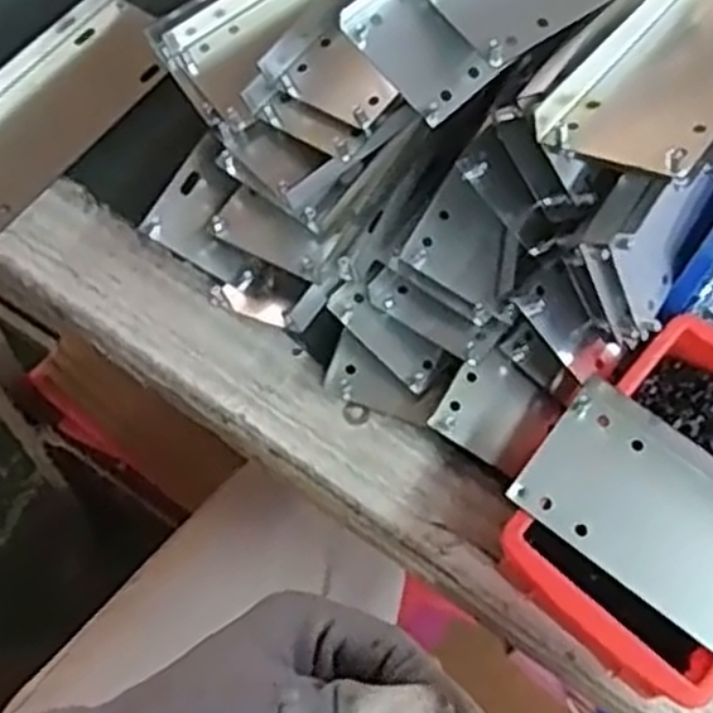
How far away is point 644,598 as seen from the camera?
365 mm

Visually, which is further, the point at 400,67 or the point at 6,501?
the point at 6,501

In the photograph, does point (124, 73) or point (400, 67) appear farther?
point (124, 73)

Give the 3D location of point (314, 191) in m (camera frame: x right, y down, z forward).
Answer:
(-0.019, -0.074, 0.416)

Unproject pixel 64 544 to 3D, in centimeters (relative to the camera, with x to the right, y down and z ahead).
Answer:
(-35.0, 22.4, 117.2)

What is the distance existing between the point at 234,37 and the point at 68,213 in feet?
0.411

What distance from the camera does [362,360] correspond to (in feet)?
1.498

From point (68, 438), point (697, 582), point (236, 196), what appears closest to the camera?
point (697, 582)

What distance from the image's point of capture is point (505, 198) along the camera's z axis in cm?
42.7

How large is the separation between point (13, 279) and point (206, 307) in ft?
0.316

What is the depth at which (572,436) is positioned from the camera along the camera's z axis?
1.287 feet

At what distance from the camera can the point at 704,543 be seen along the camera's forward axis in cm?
37.0

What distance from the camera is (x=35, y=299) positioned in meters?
0.473

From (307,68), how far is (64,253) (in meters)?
0.155

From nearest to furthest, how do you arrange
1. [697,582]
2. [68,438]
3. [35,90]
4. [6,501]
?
[697,582] → [35,90] → [68,438] → [6,501]

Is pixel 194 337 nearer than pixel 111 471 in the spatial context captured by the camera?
Yes

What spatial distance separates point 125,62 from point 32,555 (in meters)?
0.799

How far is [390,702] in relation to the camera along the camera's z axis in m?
0.301

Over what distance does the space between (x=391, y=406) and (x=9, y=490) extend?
882 millimetres

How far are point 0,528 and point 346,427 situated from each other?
2.842 ft

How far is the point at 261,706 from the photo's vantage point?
0.303 metres

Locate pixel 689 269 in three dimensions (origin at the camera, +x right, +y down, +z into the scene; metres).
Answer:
(0.153, -0.040, 0.420)

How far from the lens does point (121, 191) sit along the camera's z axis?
50.0 centimetres
